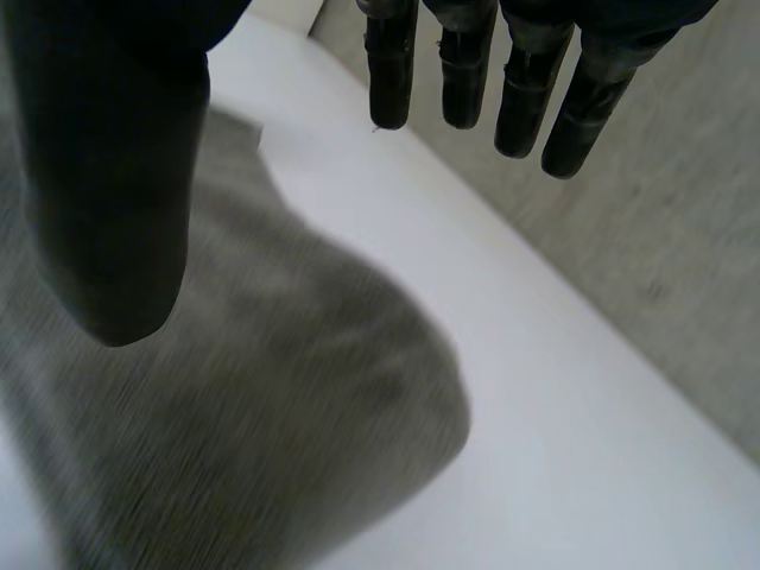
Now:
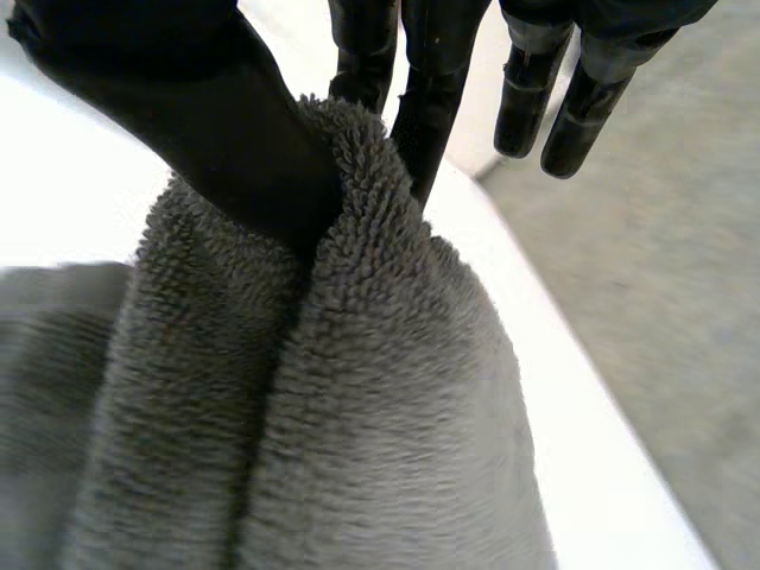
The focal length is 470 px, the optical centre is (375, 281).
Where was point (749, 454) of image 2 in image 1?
[585, 199]
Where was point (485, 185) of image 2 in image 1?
[319, 39]
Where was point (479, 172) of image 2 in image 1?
[309, 27]
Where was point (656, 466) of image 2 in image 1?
[524, 238]
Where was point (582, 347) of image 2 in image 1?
[444, 162]
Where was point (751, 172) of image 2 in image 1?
out of view
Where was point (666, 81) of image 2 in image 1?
out of view
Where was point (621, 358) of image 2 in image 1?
[477, 159]
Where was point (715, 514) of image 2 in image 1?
[572, 257]
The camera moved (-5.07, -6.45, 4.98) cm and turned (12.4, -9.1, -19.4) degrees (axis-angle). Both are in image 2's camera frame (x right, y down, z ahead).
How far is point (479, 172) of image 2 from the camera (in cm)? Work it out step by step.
In image 1: (309, 27)
Lens distortion: small
Corrected for the turn = (309, 27) rotated by (-12.4, 9.1, 19.4) degrees = (450, 150)
Disparity in x = 450 - 479 = -29 px
Pixels from centre = 450 - 375 = 75 px
Depth = (focal length * move right - pixels from centre * move ahead) / disparity = (470 * (-5.07) - 75 * 4.98) / (-29) = (-2382.9 - 373.5) / (-29) = -2756.4 / (-29) = 95.0 cm
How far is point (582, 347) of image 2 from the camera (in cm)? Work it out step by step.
In image 1: (444, 162)
Lens distortion: small
Corrected for the turn = (444, 162) rotated by (-12.4, 9.1, 19.4) degrees = (538, 304)
Disparity in x = 538 - 582 = -44 px
Pixels from centre = 538 - 375 = 163 px
Depth = (focal length * move right - pixels from centre * move ahead) / disparity = (470 * (-5.07) - 163 * 4.98) / (-44) = (-2382.9 - 811.74) / (-44) = -3194.64 / (-44) = 72.6 cm
